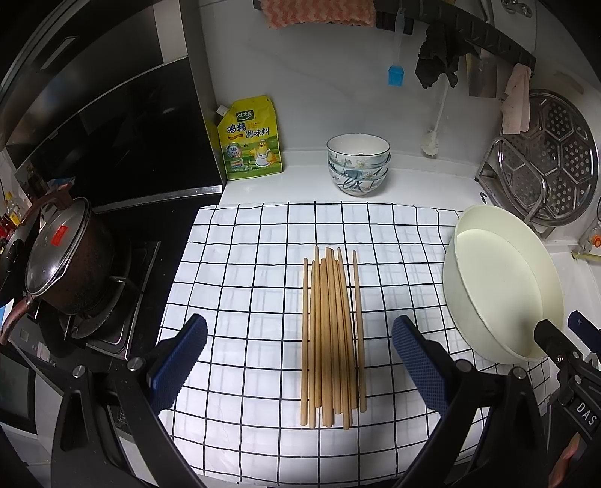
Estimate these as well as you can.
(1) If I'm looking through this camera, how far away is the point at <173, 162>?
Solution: 40.1 centimeters
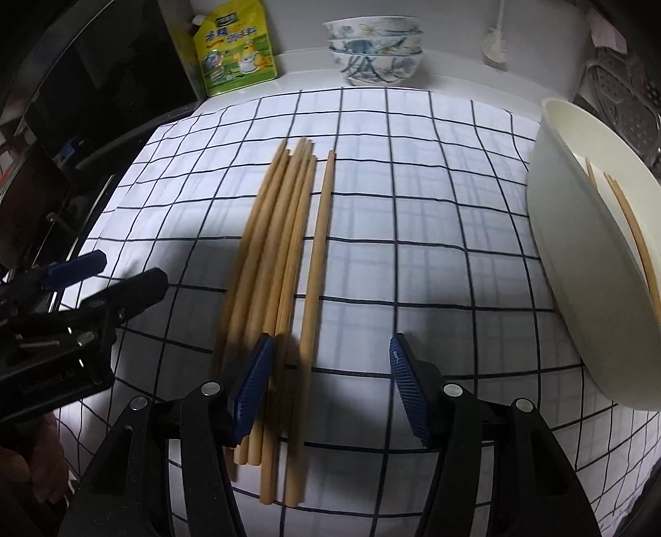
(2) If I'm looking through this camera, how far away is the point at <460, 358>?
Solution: 11.8 centimeters
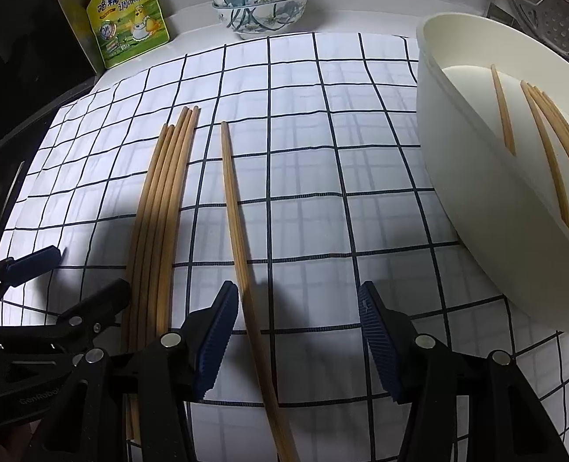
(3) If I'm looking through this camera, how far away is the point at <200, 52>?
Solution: 23.8 centimeters
